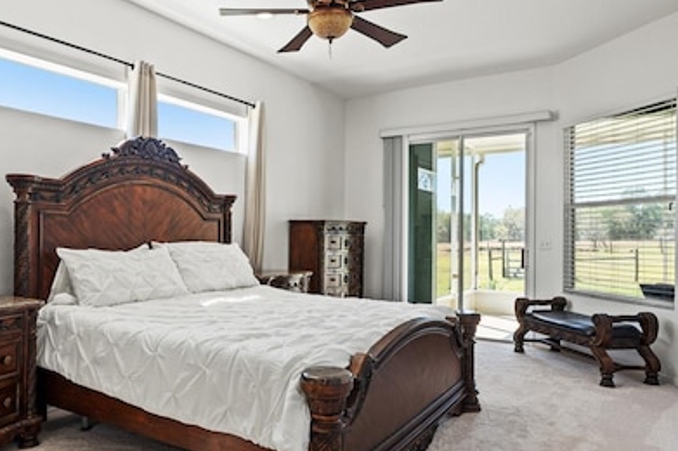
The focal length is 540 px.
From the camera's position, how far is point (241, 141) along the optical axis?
5.35m

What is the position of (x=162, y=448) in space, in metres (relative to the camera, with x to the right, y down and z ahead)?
(-0.94, 1.18, 2.79)

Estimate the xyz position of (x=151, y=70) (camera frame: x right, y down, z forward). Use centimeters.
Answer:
(-147, -121, 411)

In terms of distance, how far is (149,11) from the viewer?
4215mm

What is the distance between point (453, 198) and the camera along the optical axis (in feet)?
22.0

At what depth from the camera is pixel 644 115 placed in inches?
199

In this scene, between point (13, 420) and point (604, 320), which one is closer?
point (13, 420)

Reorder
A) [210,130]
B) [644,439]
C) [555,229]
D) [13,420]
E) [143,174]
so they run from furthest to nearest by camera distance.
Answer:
[555,229]
[210,130]
[143,174]
[644,439]
[13,420]

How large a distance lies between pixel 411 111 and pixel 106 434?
5063mm

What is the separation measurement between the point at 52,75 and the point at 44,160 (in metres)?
0.62

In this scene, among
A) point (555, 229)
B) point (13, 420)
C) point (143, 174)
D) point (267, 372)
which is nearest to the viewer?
point (267, 372)

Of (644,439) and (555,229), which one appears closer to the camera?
(644,439)

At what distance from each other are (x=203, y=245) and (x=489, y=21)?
303 centimetres

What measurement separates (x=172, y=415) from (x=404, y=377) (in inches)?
43.3

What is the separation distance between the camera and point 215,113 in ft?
16.5

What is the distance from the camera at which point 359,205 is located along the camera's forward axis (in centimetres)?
704

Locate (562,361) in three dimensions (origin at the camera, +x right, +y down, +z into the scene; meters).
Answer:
(1.98, 1.22, 5.11)

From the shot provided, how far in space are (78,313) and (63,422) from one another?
2.66 feet

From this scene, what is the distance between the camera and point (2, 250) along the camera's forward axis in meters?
3.19

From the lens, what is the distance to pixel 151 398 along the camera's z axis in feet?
7.89

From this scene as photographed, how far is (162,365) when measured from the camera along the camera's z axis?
239 cm

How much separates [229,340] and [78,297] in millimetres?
1369
